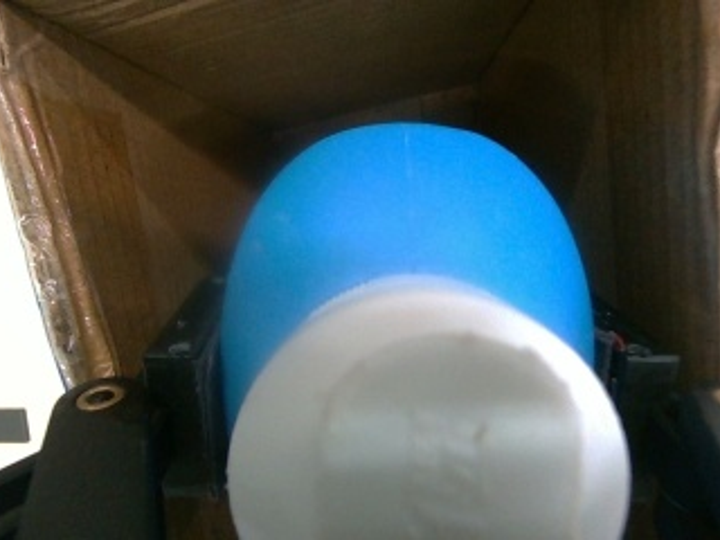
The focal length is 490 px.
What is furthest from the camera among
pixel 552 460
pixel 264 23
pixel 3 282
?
pixel 3 282

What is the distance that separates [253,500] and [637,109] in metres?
0.07

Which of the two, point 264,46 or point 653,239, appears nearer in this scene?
point 653,239

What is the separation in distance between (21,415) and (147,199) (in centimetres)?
25.6

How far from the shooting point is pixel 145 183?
0.10 meters

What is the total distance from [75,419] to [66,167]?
0.04 metres

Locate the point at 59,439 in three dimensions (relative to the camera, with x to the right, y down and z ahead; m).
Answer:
(-0.037, 0.021, 0.059)

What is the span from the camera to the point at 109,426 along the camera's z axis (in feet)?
0.20

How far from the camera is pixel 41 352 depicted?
0.888ft

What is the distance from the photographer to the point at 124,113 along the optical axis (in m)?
0.10

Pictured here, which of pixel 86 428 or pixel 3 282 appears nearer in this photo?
pixel 86 428

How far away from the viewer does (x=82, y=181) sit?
0.260 ft

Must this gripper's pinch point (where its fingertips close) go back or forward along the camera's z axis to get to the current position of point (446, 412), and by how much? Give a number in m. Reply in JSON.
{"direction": "back", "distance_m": 0.059}

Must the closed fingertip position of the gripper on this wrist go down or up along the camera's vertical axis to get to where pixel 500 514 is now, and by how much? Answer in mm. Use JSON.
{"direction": "down", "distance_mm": 20}

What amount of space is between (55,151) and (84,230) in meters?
0.01

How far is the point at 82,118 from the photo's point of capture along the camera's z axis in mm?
81

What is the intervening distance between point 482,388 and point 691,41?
53 mm

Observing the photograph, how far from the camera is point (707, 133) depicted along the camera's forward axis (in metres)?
0.06

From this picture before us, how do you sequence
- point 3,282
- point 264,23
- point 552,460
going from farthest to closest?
point 3,282 → point 264,23 → point 552,460

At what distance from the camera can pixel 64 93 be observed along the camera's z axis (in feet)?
0.25

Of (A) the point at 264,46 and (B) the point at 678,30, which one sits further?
(A) the point at 264,46

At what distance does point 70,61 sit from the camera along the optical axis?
8.0 cm

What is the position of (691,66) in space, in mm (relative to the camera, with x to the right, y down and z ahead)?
(44, -27, 66)

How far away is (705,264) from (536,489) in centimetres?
3.3

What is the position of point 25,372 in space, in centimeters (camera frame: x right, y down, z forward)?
(-19.4, 5.9, 27.3)

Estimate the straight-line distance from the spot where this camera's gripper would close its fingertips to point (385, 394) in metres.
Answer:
0.06

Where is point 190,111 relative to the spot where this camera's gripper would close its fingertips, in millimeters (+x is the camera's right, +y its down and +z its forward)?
(-46, -46, 4)
